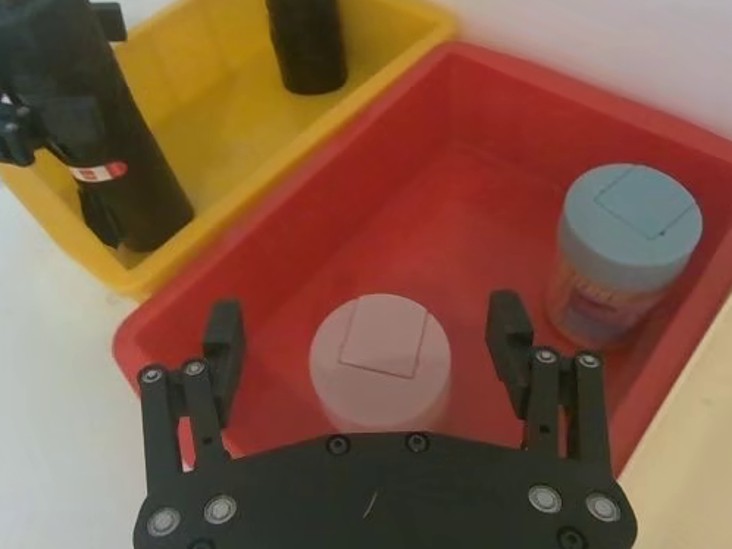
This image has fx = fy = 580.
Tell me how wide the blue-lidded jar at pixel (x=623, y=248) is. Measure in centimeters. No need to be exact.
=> About 5 cm across.
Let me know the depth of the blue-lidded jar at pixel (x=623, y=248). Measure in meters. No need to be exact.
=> 0.21 m from the camera.
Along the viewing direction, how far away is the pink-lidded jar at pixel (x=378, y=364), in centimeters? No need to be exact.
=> Depth: 20 cm.
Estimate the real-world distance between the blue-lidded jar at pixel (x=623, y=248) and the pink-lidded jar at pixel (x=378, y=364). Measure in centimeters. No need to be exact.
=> About 10 cm.
